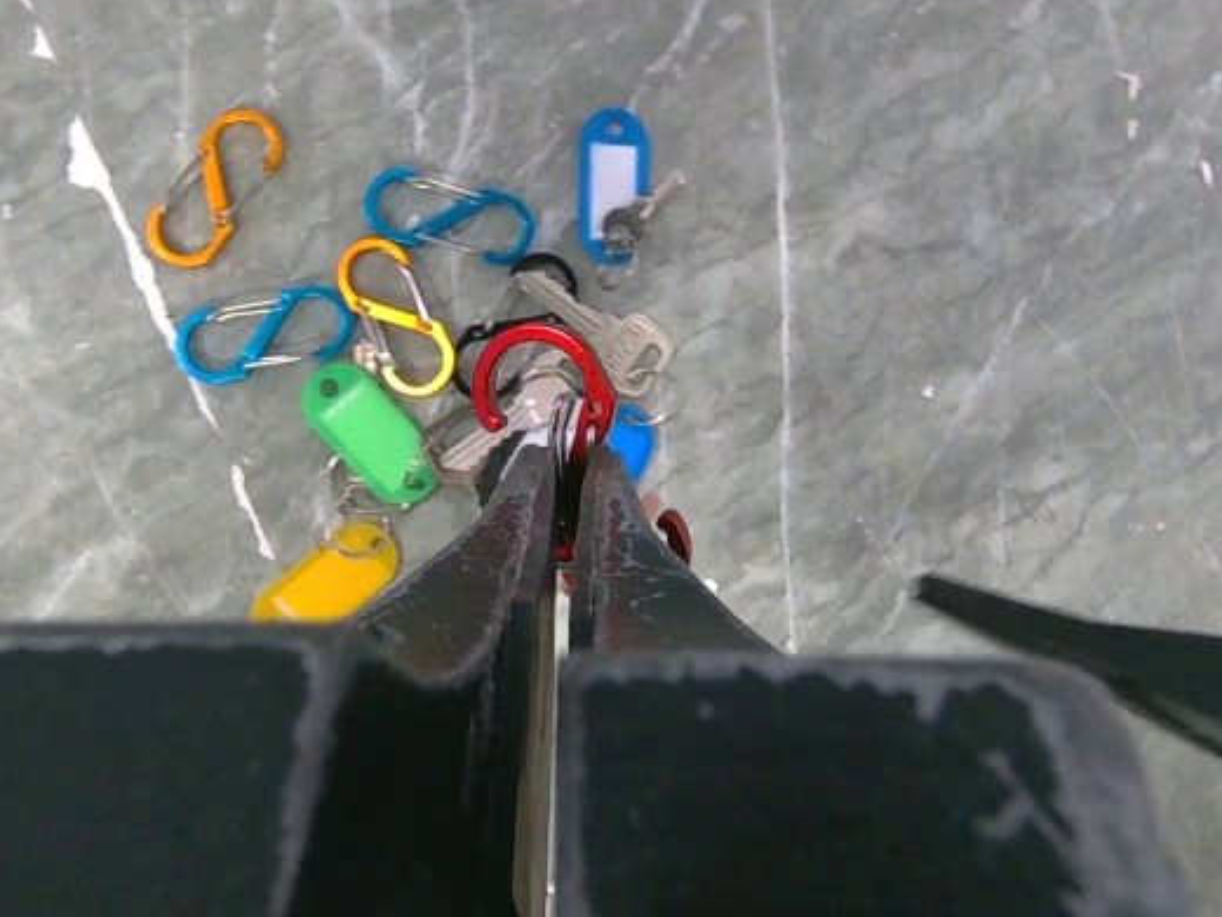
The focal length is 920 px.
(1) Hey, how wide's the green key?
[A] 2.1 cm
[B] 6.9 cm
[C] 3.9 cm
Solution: A
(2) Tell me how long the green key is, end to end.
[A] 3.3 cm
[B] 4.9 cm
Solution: B
